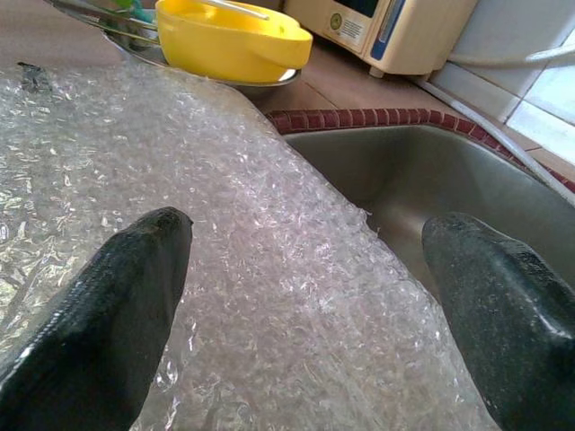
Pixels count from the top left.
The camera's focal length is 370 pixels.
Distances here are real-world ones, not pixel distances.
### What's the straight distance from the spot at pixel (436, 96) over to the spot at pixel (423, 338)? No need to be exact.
44 cm

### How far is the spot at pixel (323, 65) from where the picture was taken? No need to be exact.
46 cm

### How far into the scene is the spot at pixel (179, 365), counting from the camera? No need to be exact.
10 cm

